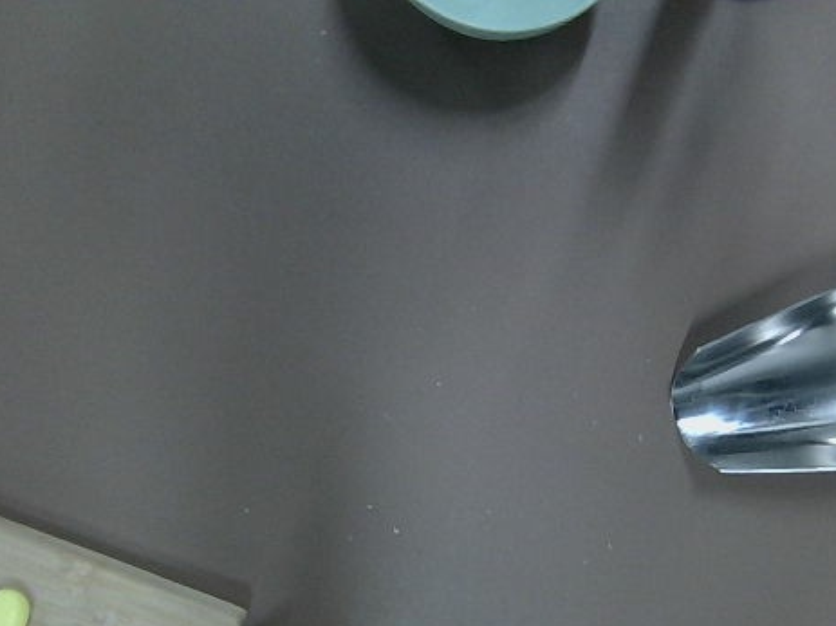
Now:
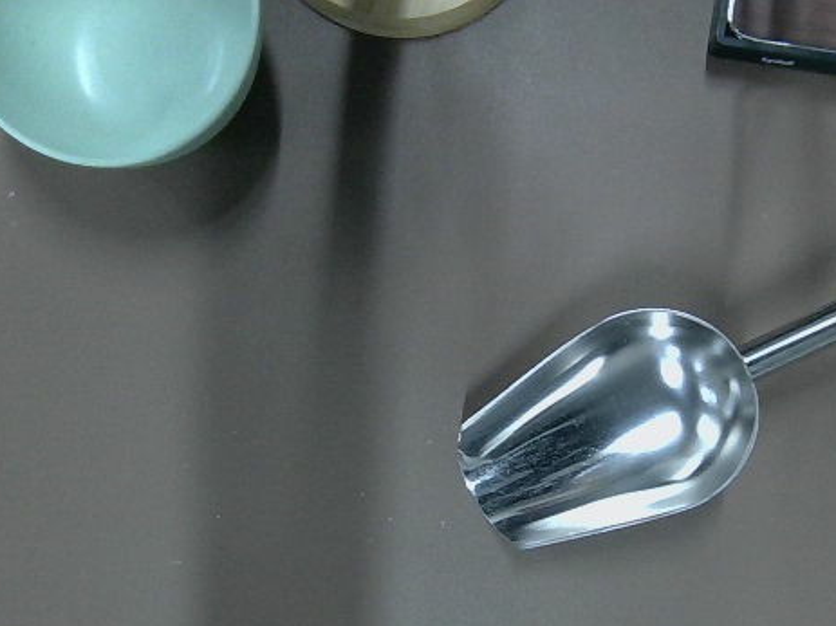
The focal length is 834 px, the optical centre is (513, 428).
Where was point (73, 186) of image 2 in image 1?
[383, 42]
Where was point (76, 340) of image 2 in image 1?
[348, 186]
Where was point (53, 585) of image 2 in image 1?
[264, 413]
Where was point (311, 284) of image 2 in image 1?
[578, 190]
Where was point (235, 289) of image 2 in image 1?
[508, 177]
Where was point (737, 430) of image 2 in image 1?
out of view
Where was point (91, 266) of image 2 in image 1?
[380, 120]
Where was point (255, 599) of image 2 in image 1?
[452, 469]
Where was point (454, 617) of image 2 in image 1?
[627, 527]
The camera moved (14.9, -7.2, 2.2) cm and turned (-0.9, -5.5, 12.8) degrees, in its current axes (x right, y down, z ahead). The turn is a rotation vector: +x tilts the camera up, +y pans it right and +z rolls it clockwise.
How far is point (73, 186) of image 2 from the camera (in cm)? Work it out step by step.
In image 1: (383, 42)
Lens distortion: small
Corrected for the turn = (383, 42) rotated by (0.9, 5.5, -12.8) degrees = (380, 61)
Parallax in x = 380 - 73 = 307 px
Pixels from centre = 380 - 513 = -133 px
Depth = (focal length × move right - pixels from centre × move ahead) / parallax = (834 × 14.9 - (-133) × 2.2) / 307 = (12426.6 - (-292.6)) / 307 = 12719.2 / 307 = 41.4 cm
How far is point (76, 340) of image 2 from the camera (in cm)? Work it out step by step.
In image 1: (348, 186)
Lens distortion: small
Corrected for the turn = (348, 186) rotated by (0.9, 5.5, -12.8) degrees = (379, 209)
Parallax in x = 379 - 76 = 303 px
Pixels from centre = 379 - 513 = -134 px
Depth = (focal length × move right - pixels from centre × move ahead) / parallax = (834 × 14.9 - (-134) × 2.2) / 303 = (12426.6 - (-294.8)) / 303 = 12721.4 / 303 = 42.0 cm
